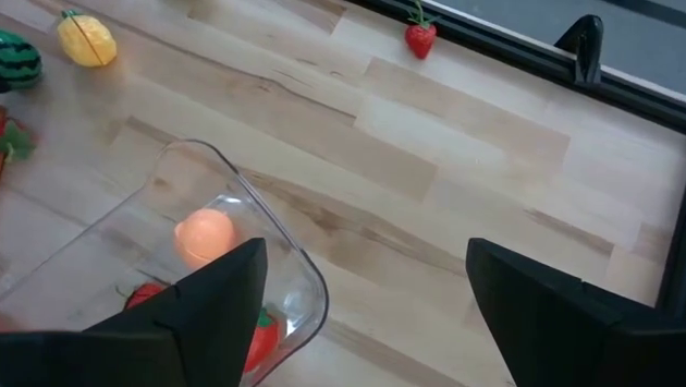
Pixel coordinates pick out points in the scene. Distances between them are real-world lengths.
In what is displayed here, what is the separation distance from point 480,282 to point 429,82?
0.32 metres

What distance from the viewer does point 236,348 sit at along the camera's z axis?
81 mm

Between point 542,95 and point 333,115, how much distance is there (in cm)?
22.3

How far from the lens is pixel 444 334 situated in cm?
31.8

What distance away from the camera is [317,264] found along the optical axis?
0.34 m

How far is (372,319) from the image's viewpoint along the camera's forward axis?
0.32 m

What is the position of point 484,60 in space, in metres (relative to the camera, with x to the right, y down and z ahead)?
(0.154, -0.145, 0.385)

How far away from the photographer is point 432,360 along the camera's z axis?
12.30 inches

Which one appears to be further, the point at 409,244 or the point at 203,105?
the point at 203,105

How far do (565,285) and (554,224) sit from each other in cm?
31.0

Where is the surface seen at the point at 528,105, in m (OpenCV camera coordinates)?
(0.196, -0.093, 0.370)

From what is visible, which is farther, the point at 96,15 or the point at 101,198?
the point at 96,15

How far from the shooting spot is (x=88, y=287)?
334 mm

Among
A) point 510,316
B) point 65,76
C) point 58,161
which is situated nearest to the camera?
point 510,316

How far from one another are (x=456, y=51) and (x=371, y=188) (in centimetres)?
18.2

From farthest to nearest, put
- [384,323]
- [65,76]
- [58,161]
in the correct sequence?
[65,76]
[58,161]
[384,323]

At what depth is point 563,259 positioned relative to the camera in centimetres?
33.1

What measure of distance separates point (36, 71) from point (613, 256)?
600mm

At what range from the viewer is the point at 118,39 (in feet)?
1.31

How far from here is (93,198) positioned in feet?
1.17

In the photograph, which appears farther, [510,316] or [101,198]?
[101,198]

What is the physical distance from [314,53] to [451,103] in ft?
0.52

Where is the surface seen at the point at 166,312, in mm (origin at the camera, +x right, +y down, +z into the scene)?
(-31, 21, 62)
